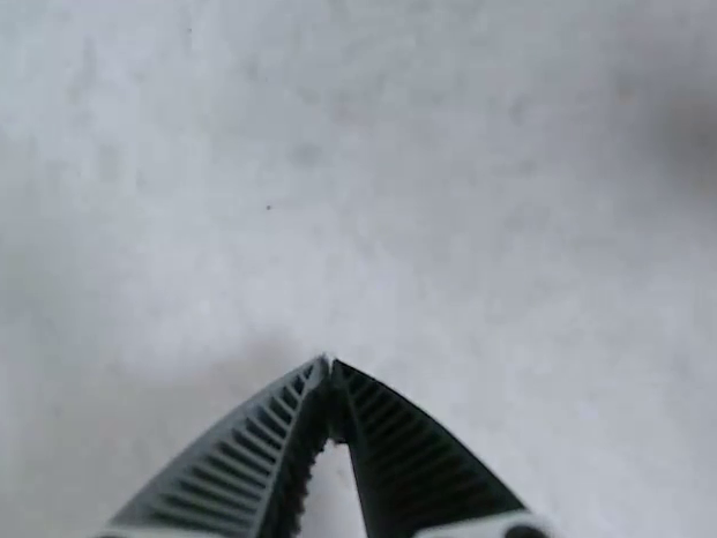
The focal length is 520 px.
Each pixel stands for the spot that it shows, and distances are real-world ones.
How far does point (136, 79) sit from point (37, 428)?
9.7cm

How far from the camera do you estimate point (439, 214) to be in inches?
5.42

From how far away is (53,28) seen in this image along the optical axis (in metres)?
0.145

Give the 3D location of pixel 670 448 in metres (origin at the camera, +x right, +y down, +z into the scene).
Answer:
(0.077, 0.044, 0.132)

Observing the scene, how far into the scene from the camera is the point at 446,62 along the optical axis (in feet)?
0.461

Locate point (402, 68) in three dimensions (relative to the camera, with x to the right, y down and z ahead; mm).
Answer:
(12, -54, 141)

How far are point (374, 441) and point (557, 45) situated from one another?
0.365 feet

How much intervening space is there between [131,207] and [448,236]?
85 millimetres

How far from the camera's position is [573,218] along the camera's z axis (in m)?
0.137

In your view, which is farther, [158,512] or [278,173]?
[278,173]

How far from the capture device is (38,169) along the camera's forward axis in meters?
0.142

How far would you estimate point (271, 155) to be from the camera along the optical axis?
140mm

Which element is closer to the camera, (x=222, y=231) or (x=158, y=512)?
(x=158, y=512)

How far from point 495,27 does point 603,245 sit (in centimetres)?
6.4

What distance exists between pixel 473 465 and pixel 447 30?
0.109 meters

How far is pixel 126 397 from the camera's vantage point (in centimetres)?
13.7

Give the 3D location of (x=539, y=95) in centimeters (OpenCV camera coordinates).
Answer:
(4.7, -4.6, 13.9)

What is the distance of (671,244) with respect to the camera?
0.135 meters

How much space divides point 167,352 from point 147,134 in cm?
5.9

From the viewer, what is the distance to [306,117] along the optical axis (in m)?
0.141
